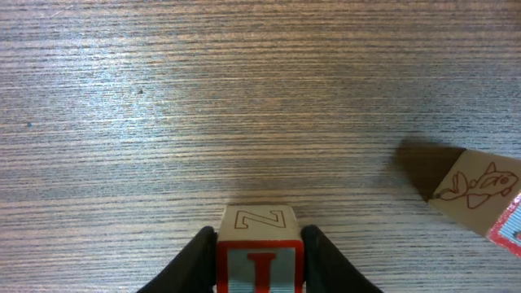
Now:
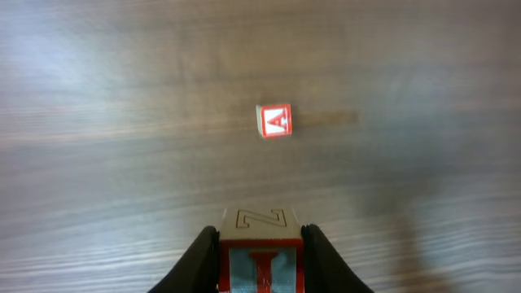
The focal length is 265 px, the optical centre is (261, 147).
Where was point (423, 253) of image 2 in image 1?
out of view
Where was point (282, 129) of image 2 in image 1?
out of view
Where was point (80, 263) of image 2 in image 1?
out of view
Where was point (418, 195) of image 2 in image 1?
out of view
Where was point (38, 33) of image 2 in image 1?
out of view
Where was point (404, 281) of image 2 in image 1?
out of view
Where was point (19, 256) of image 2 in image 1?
out of view
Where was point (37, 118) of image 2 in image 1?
out of view
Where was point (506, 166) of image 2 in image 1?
out of view
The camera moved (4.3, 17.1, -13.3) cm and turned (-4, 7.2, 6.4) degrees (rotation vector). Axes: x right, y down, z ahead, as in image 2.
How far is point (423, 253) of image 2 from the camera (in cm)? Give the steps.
Match in image 1: out of view, so can't triangulate
Depth ≈ 36.3 cm
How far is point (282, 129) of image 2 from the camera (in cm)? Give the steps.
Match in image 1: out of view, so can't triangulate
Depth ≈ 26.3 cm
